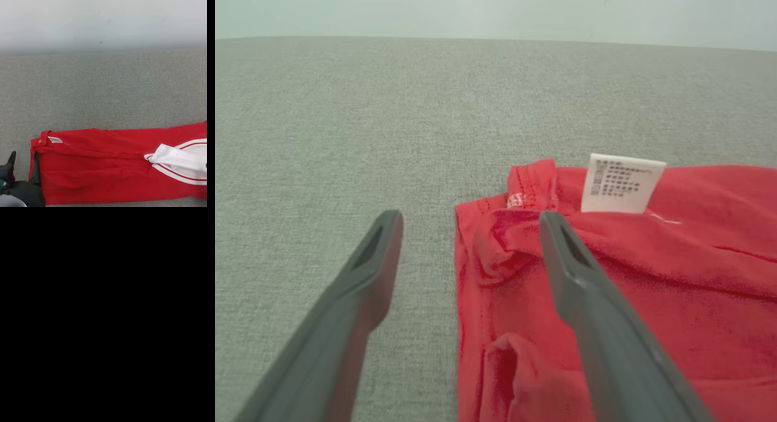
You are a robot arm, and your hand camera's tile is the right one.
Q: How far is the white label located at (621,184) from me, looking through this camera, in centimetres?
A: 14.6
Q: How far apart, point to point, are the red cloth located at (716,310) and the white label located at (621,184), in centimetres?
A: 7.1
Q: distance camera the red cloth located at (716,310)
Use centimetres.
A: 15.7
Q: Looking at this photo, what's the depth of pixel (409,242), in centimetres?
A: 16.8
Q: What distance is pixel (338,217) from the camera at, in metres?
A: 0.172
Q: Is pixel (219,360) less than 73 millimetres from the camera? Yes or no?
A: no
